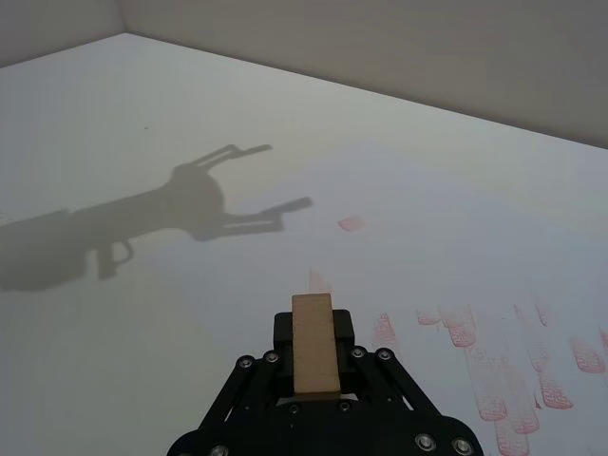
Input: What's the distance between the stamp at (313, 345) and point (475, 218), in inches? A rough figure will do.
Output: about 7 inches
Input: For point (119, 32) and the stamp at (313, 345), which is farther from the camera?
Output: point (119, 32)
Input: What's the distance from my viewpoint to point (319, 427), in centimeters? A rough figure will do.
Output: about 10 centimeters
